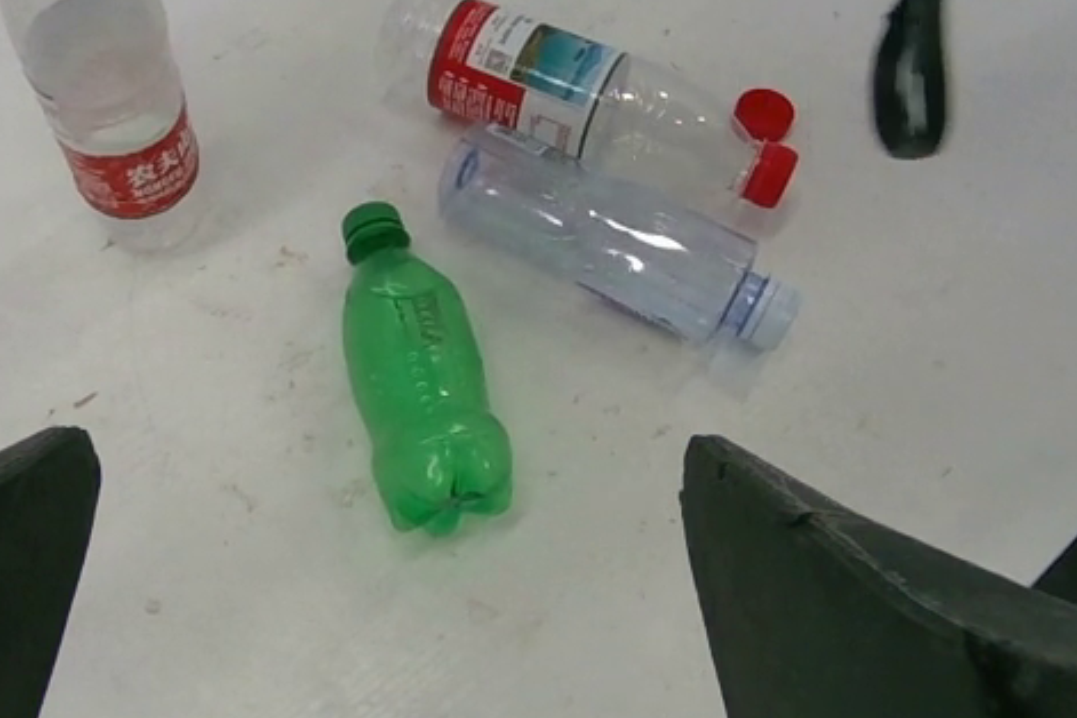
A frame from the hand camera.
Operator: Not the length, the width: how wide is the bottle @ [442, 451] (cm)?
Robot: 6 centimeters
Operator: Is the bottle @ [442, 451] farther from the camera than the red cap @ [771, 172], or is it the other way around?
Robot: The red cap
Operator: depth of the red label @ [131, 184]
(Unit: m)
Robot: 0.46 meters
